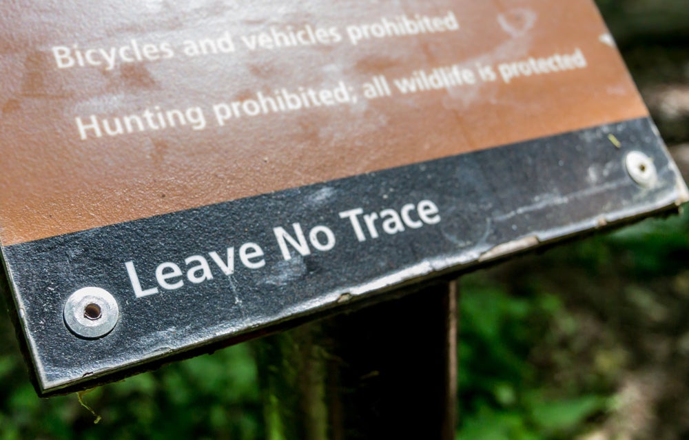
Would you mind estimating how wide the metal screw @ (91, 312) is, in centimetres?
1.5 cm
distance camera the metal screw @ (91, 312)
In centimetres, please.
24.8 cm
